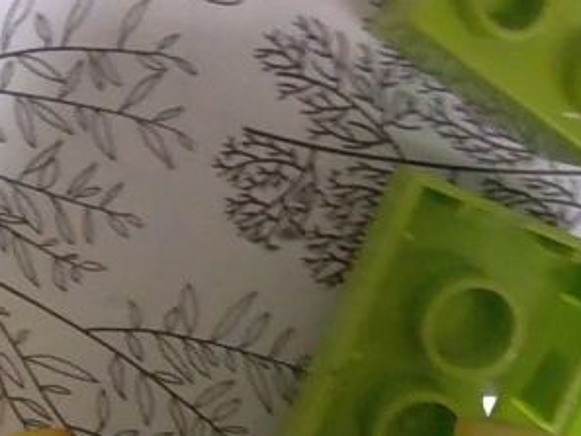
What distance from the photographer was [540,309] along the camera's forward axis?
0.359 feet

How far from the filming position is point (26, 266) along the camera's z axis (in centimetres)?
10.1

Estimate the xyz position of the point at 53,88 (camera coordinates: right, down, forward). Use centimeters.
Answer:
(-3.1, -1.7, 9.8)

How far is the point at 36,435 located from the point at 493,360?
5.8 cm

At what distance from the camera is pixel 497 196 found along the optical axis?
109 millimetres

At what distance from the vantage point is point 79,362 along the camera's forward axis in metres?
0.105

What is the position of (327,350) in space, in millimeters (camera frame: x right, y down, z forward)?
(5, 18, 105)

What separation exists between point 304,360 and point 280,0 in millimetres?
50

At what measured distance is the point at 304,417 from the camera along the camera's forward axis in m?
0.103

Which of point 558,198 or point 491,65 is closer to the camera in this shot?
point 491,65

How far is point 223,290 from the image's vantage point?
106 millimetres

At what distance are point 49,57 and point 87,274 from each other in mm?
29

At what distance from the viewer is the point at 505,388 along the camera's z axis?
0.111m

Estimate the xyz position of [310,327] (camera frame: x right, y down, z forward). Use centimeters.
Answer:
(0.3, 1.5, 10.9)

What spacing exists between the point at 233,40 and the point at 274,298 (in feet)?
0.118

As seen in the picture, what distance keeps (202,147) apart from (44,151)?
2.1cm

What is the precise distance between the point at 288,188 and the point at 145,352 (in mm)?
30

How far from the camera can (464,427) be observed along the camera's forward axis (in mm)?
90

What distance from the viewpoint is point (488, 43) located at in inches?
3.43
